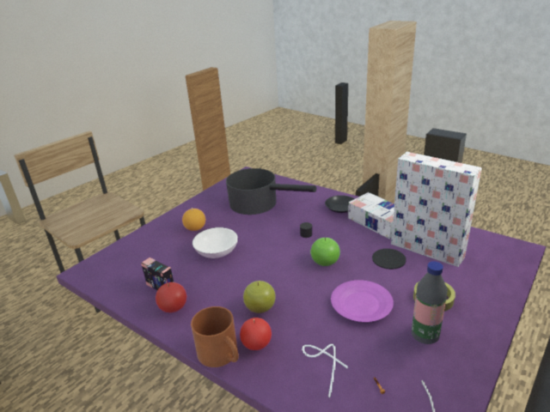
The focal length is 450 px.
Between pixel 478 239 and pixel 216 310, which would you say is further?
pixel 478 239

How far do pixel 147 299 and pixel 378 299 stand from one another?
1.934ft

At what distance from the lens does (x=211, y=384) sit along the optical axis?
201.2cm

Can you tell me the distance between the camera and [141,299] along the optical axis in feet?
3.810

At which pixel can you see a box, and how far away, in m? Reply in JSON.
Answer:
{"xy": [156, 273], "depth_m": 1.149}

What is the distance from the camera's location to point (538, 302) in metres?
2.338

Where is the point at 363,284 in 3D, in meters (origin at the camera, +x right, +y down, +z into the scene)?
(0.225, 0.201, 1.142)

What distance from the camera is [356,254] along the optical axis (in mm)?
1277

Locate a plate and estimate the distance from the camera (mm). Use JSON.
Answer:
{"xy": [362, 300], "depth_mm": 1104}

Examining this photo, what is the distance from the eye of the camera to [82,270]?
50.66 inches

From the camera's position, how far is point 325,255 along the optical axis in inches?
47.04

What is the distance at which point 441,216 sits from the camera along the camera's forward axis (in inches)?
45.98

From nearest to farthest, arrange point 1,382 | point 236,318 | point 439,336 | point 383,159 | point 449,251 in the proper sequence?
point 439,336
point 236,318
point 449,251
point 1,382
point 383,159

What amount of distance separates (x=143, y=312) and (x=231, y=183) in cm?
60.2

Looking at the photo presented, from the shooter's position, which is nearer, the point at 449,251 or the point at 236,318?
the point at 236,318

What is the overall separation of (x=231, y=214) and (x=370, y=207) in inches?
18.23

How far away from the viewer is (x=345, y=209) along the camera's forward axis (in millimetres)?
1493

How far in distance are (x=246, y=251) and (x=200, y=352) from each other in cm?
42.2

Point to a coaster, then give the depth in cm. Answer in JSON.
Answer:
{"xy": [388, 258], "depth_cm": 124.4}

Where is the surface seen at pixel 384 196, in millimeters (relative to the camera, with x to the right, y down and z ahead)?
(702, -63, 2869)
